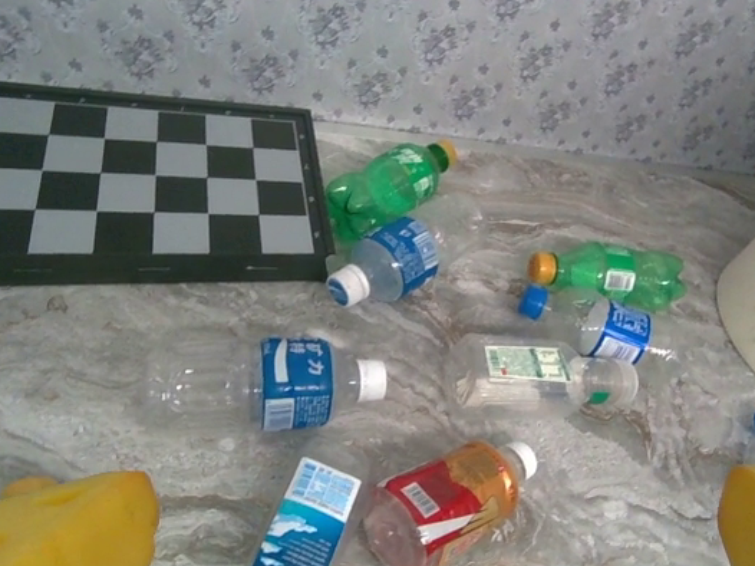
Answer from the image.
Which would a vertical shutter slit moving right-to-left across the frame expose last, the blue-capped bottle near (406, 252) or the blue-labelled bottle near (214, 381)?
The blue-labelled bottle
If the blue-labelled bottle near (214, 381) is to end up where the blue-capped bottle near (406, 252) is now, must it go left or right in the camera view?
Right
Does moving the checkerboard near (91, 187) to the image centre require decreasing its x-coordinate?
No
